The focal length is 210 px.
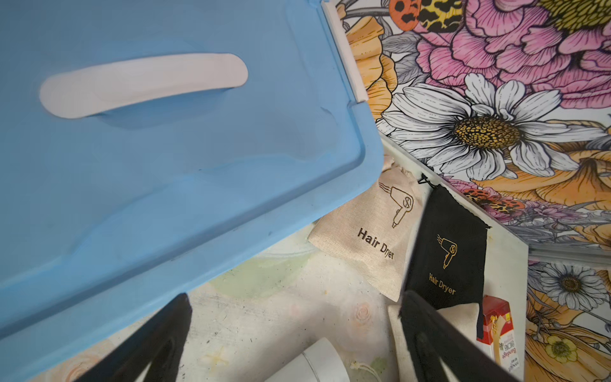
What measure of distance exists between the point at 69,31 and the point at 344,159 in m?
0.19

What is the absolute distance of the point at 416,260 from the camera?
17.62 inches

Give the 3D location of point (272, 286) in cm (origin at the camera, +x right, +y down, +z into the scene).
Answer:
(-4.0, 14.4, 32.3)

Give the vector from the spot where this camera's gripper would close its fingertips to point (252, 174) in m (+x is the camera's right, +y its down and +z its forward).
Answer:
(-0.033, -0.057, 0.059)

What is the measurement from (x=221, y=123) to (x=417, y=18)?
11.39 inches

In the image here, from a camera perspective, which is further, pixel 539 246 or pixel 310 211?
pixel 539 246

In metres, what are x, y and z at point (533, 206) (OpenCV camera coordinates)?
(0.583, 0.051, 0.532)

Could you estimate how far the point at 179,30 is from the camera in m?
0.15

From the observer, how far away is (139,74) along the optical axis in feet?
0.43

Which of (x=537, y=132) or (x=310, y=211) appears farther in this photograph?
(x=537, y=132)

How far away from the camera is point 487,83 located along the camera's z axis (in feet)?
1.03

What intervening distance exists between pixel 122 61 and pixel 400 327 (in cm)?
47.3

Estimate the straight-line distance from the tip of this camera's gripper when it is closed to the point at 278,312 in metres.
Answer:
0.26

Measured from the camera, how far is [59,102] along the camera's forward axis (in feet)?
0.38

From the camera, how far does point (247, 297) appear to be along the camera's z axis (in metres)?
0.31

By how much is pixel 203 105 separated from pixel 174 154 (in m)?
0.04

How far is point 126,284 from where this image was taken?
0.12 meters

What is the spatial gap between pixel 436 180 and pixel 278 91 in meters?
0.50

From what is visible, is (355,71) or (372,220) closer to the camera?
(355,71)

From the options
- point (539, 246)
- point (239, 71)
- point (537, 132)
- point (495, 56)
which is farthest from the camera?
point (539, 246)

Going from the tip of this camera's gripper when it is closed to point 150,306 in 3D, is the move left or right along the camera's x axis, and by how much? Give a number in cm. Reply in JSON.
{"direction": "left", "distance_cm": 8.3}

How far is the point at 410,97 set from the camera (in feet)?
1.27

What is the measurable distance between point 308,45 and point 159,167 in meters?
0.15

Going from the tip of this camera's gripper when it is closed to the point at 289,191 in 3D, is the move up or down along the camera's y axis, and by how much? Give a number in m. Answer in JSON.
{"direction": "up", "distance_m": 0.046}

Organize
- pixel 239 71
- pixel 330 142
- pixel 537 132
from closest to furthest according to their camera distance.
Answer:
pixel 239 71, pixel 330 142, pixel 537 132

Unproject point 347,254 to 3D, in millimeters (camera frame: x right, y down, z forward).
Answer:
(71, 96, 316)

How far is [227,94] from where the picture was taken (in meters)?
0.15
